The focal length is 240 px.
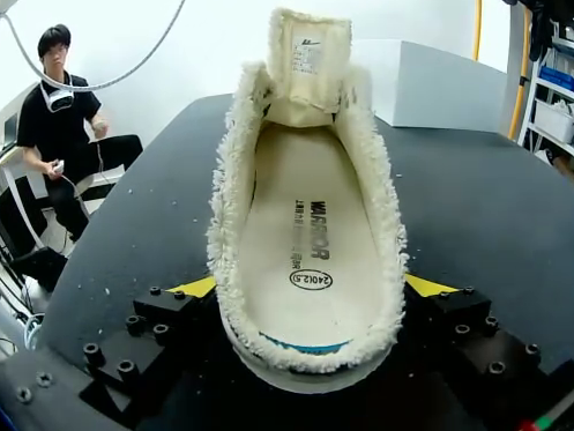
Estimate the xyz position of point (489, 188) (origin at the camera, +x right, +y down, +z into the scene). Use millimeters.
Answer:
(213, -23, 192)

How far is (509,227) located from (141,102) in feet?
5.808

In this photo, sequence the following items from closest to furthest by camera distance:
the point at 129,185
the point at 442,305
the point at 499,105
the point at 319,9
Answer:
the point at 442,305, the point at 129,185, the point at 499,105, the point at 319,9

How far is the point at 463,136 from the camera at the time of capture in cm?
31.9

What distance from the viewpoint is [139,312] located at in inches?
2.80

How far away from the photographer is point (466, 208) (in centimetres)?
16.9

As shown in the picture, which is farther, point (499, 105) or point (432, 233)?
point (499, 105)

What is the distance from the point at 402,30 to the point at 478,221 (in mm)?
1613

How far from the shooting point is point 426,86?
299 millimetres

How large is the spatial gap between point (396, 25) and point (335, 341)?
1.737 m

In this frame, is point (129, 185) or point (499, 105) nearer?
point (129, 185)

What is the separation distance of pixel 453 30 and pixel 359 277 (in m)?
1.808

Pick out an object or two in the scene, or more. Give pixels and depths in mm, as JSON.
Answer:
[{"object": "insole", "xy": [311, 230], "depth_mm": 118}, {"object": "black counter", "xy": [487, 197], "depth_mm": 180}, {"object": "shoe", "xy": [232, 230], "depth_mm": 93}]

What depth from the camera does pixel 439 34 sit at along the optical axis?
1.022 m

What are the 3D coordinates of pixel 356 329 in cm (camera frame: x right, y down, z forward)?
(2.3, 4.1, 7.6)

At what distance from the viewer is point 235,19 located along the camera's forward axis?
1071mm

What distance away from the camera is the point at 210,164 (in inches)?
9.71

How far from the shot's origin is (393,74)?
0.303 metres
